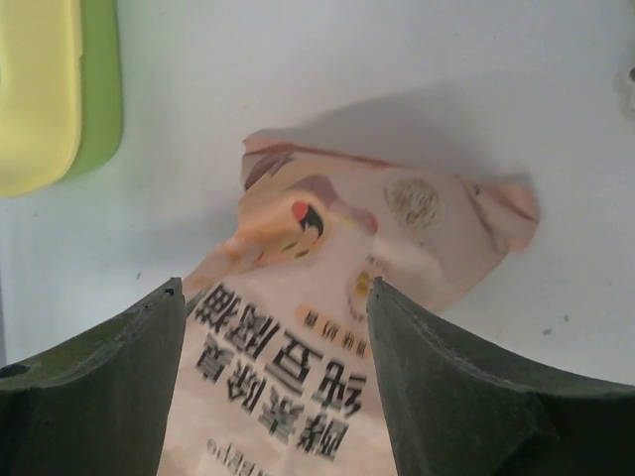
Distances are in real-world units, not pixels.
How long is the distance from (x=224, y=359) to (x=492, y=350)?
18.2cm

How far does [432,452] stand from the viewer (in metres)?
0.089

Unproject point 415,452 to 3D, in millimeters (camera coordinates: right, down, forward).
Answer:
(22, 49, 100)

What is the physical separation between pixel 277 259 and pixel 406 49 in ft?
0.673

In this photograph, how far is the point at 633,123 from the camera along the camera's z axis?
0.927ft

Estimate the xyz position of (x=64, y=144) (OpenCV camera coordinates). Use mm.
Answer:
(-276, -102, 443)

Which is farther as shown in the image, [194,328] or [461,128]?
[461,128]

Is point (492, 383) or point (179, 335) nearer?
point (492, 383)

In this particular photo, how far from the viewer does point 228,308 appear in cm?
25.7

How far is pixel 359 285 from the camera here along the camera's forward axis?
0.786ft

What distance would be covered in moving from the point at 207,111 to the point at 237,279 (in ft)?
0.820

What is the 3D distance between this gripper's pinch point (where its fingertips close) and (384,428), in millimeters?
115

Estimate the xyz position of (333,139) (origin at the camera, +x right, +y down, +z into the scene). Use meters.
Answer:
(0.014, -0.087, 0.381)

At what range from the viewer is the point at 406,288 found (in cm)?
26.2

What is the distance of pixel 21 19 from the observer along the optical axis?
1.313 ft

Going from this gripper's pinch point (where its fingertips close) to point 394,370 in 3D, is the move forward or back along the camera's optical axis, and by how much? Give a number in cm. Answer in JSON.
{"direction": "back", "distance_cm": 3.2}

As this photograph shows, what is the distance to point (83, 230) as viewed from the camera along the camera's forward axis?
0.571 m

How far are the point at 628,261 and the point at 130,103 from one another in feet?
1.691

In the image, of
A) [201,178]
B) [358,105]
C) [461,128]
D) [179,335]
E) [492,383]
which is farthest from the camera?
[201,178]

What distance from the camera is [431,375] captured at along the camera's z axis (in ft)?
0.295

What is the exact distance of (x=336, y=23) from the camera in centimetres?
37.5

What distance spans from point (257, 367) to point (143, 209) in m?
0.345

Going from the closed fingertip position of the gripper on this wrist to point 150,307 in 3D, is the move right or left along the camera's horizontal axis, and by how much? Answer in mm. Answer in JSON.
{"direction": "left", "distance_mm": 30}

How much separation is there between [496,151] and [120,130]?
0.427 m

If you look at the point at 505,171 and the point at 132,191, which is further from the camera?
the point at 132,191

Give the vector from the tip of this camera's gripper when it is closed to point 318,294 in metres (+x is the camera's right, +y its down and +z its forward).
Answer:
(0.015, 0.013, 0.083)

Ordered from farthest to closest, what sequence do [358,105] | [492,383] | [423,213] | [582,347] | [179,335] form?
[358,105], [582,347], [423,213], [179,335], [492,383]
